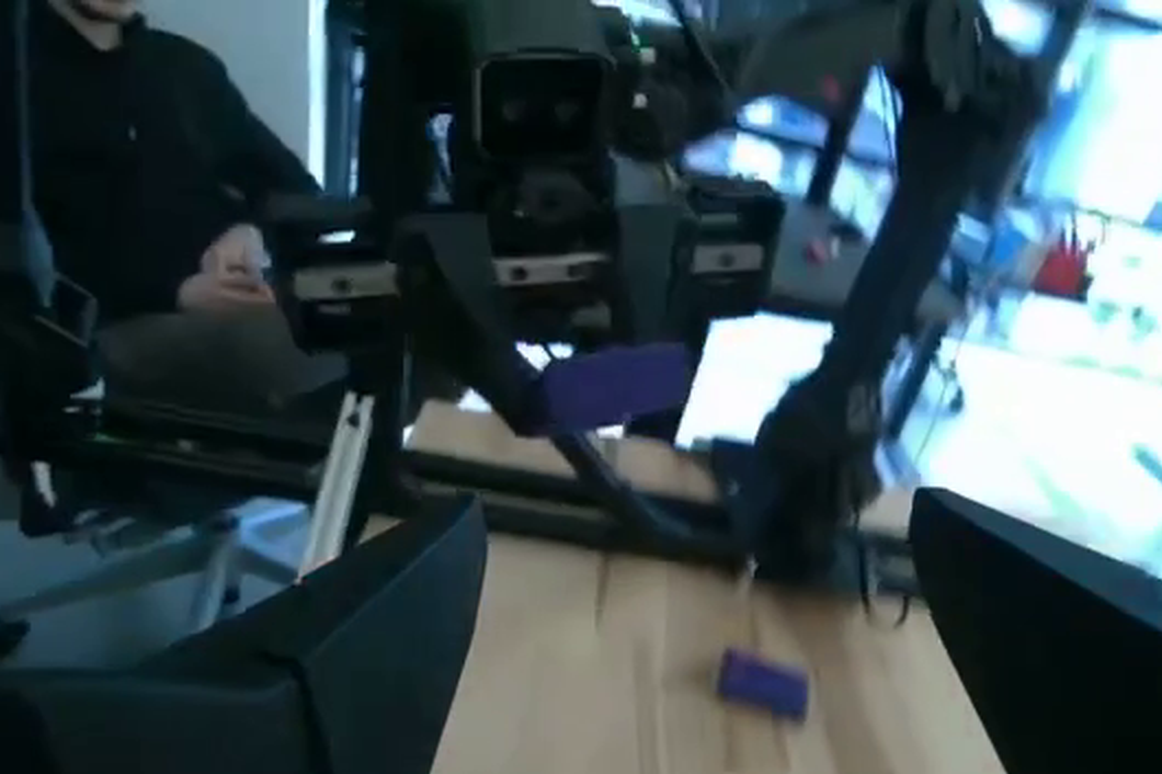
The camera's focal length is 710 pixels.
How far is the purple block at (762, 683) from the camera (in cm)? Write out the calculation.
True span: about 6.3 cm
Edge pixels: (719, 670), (807, 698)
Span in the image = sqrt((807 - 719)^2 + (698 - 670)^2) = 92 px
Depth = focal length * true span / span in the image = 710 * 6.3 / 92 = 48.6 cm
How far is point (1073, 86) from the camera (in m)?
3.090
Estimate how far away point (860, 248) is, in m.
1.078
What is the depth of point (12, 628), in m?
1.165
